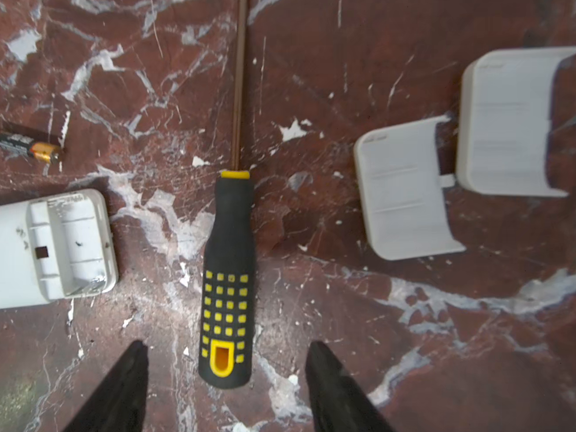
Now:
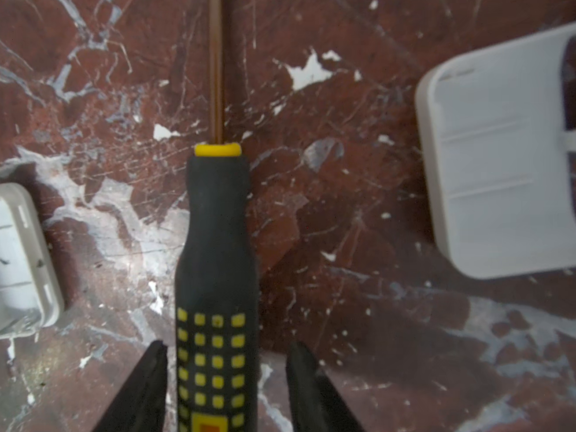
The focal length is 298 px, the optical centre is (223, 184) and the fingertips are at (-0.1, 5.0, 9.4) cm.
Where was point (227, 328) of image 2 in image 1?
[237, 283]
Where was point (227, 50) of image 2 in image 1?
[243, 114]
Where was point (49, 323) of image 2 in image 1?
[107, 290]
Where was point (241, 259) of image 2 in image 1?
[248, 242]
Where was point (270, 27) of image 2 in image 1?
[270, 103]
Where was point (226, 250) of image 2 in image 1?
[238, 236]
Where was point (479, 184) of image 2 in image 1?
[391, 204]
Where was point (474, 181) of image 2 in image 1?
[390, 202]
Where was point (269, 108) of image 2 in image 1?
[267, 151]
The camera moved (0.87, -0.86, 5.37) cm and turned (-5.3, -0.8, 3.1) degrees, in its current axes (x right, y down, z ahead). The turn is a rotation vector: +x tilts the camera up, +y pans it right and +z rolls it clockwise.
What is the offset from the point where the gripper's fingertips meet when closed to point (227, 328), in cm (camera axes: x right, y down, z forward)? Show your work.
Same point in image 1: (237, 283)
Lens distortion: small
With the camera's turn undone = (237, 283) rotated by (5.3, 0.8, -3.1) degrees = (245, 252)
Disparity in y = 252 - 328 = -76 px
Pixels from centre = 252 - 184 = 68 px
Depth = (focal length * move down - pixels from centre * move ahead) / disparity = (298 * (-0.86) - 68 * 5.37) / (-76) = (-256.28 - 365.16) / (-76) = -621.44 / (-76) = 8.2 cm
Right of the camera ≈ 0.1 cm
Down from the camera ≈ 3.7 cm
From the fingertips = (right, down, depth) - fingertips = (0.1, 3.7, 8.2) - (-0.1, 5.0, 9.4) = (0.2, -1.3, -1.2) cm
Between the fingers? maybe
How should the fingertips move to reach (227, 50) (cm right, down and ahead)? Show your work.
Same point in image 1: (243, 114)
Lens distortion: small
With the camera's turn undone = (243, 114) rotated by (5.3, 0.8, -3.1) degrees = (243, 83)
Disparity in y = 83 - 50 = 33 px
Pixels from centre = 83 - 184 = -101 px
Depth = (focal length * move down - pixels from centre * move ahead) / disparity = (298 * (-0.86) - (-101) * 5.37) / 33 = (-256.28 - (-542.37)) / 33 = 286.09 / 33 = 8.7 cm
Right of the camera ≈ 0.1 cm
Down from the camera ≈ -3.7 cm
From the fingertips = (right, down, depth) - fingertips = (0.1, -3.7, 8.7) - (-0.1, 5.0, 9.4) = (0.2, -8.7, -0.7) cm
Between the fingers? no
